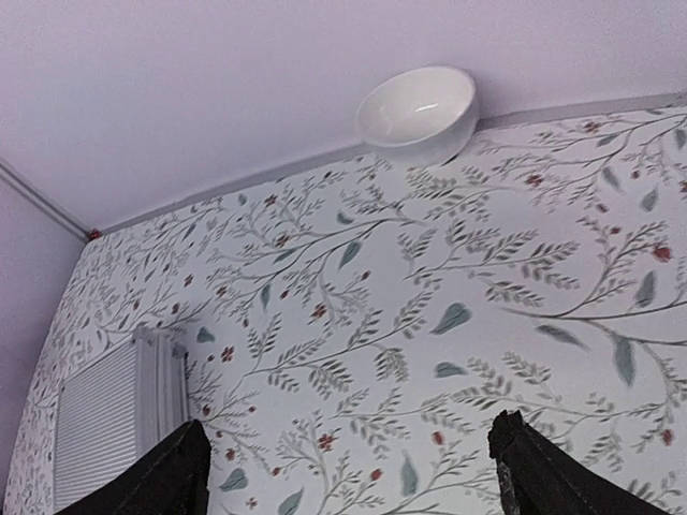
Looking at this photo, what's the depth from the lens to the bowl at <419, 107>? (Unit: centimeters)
roughly 33.7 centimeters
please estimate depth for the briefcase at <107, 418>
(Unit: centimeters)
roughly 28.1 centimeters
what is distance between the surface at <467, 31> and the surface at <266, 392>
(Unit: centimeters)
roughly 37.6 centimeters
